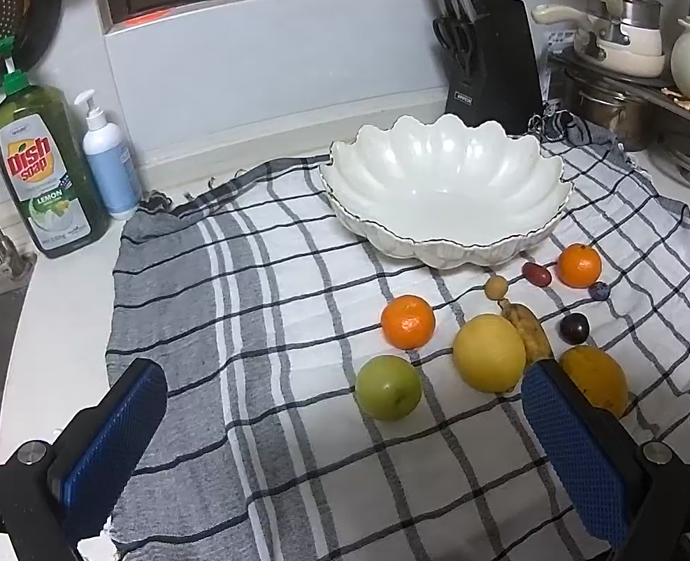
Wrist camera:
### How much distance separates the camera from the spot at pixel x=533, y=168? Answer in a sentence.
The camera is 49.0 cm from the spot at pixel x=533, y=168.

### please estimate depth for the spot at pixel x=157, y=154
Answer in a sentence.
The camera is 58.0 cm from the spot at pixel x=157, y=154.

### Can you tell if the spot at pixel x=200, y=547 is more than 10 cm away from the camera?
Yes.

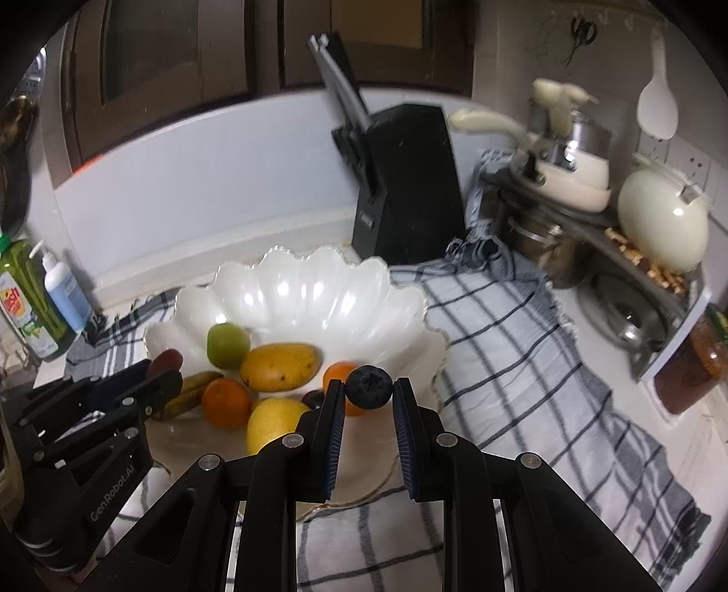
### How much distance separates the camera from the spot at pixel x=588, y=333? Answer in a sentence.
The camera is 31.2 cm from the spot at pixel x=588, y=333.

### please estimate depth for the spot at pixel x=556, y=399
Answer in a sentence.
The camera is 23.4 cm from the spot at pixel x=556, y=399.

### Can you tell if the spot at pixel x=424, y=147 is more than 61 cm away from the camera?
No.

